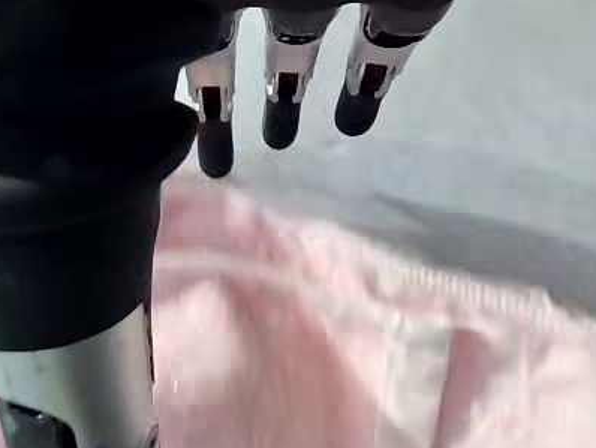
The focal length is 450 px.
Pixel [128, 258] sits 56 mm from the camera.
Pixel [137, 367] sits 65 mm from the camera.
The camera sees pixel [560, 397] at a depth of 196 mm.
Pixel [473, 420] sits 187 mm from the camera.
In this image, the depth of pixel [149, 418] is roughly 71 mm.
The estimated depth of pixel [149, 351] from the camera is 68 mm.
From the lens, pixel [111, 325] is about 57 mm away.
